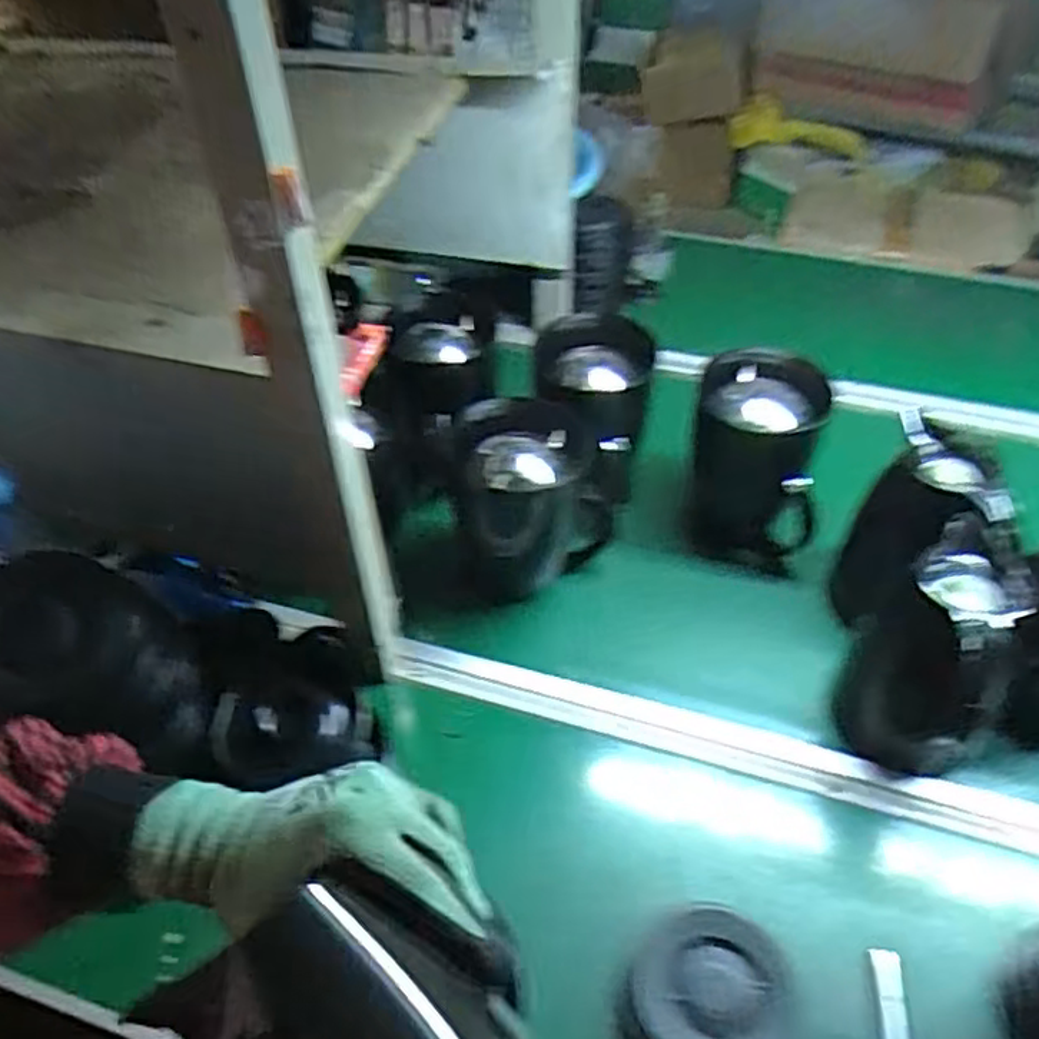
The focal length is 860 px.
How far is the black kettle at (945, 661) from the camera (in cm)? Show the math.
Edge pixels: (997, 529), (877, 766)
Actual size ≈ 21.3 cm
Size in pixels = √((997 - 877)² + (766 - 529)²) = 266 px
Distance = focal length × actual size / size in pixels = 860 × 21.3 / 266 = 68.9 cm
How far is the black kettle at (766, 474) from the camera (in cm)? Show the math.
Edge pixels: (772, 349), (742, 565)
Actual size ≈ 22.1 cm
Size in pixels = √((772 - 742)² + (565 - 349)²) = 218 px
Distance = focal length × actual size / size in pixels = 860 × 22.1 / 218 = 87.2 cm
